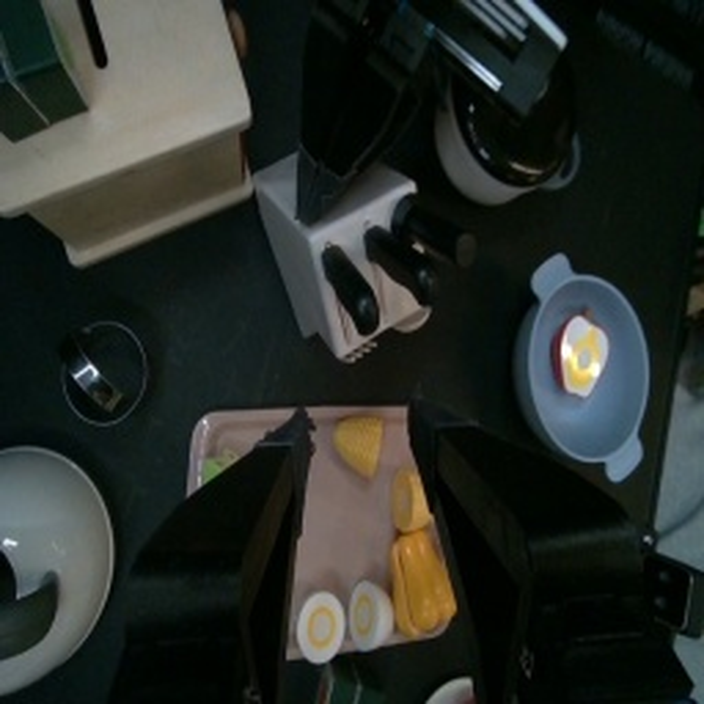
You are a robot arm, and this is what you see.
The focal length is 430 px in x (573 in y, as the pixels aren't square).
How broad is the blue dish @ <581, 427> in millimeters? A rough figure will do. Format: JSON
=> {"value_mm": 135}
